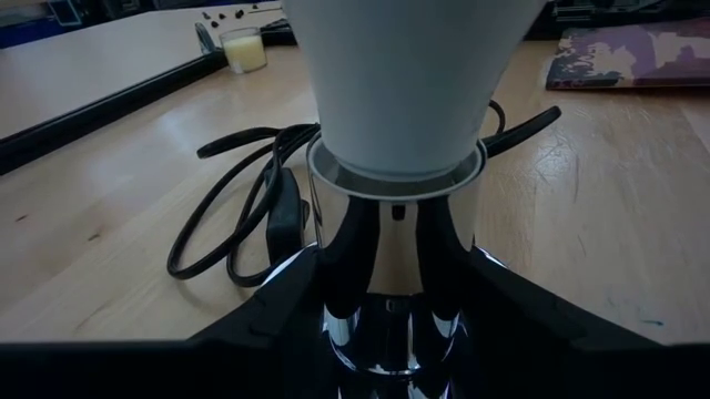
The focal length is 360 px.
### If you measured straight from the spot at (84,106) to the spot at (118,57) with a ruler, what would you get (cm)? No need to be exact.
Roughly 32 centimetres

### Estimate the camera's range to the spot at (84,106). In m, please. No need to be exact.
Roughly 0.33 metres

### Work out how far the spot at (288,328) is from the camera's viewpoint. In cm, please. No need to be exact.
Roughly 6 centimetres

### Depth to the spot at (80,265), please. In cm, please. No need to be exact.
Roughly 18 centimetres

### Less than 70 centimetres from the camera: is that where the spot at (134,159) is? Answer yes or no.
Yes

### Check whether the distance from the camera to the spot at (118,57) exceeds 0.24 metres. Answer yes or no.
Yes

